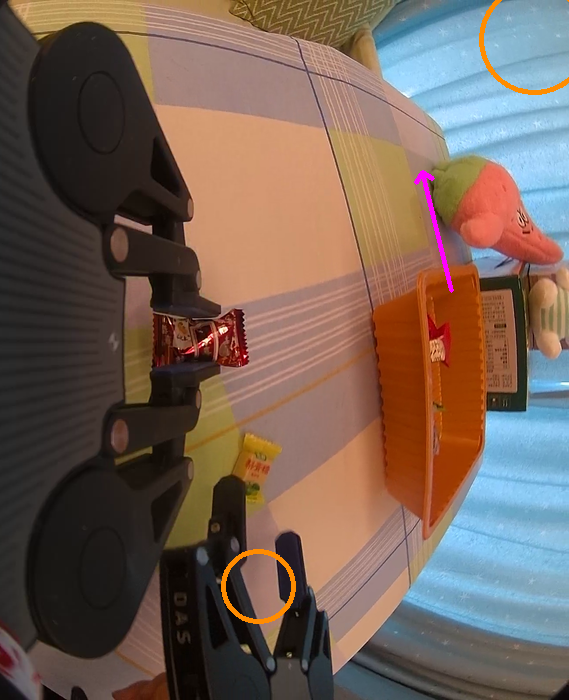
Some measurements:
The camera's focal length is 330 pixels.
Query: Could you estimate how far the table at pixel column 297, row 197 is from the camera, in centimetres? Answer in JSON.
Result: {"value_cm": 24.4}
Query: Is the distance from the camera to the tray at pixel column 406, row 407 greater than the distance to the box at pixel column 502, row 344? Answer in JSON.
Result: {"value": false}
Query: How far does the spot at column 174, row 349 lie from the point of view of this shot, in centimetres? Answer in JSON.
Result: {"value_cm": 13.9}
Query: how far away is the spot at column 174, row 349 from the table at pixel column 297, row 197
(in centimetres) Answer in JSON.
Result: {"value_cm": 16.8}
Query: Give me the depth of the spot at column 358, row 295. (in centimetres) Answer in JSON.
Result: {"value_cm": 29.5}
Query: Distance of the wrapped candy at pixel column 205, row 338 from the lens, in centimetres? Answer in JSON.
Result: {"value_cm": 14.8}
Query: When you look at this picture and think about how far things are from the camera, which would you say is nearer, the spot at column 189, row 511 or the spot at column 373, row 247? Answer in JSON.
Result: {"value": "spot at column 189, row 511"}
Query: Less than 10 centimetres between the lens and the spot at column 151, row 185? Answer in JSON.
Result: {"value": true}
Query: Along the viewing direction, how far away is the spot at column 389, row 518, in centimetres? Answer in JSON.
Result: {"value_cm": 34.7}
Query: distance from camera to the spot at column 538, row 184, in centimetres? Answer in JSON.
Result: {"value_cm": 53.8}
